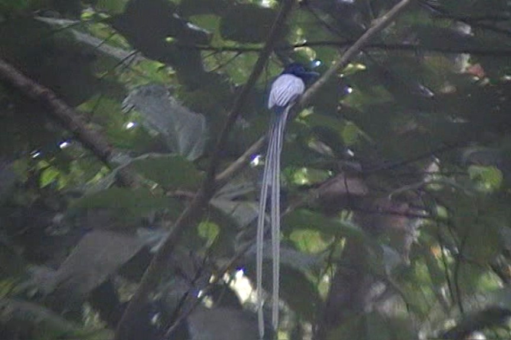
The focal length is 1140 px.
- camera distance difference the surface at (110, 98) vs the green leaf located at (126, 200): 0.38 metres
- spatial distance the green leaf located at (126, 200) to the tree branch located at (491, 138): 0.54 metres
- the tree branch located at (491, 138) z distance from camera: 1.62 metres
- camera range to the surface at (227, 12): 1.71 metres
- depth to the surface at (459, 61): 1.76 metres
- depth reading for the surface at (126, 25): 1.70 metres
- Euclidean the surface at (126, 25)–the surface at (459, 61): 0.51 metres
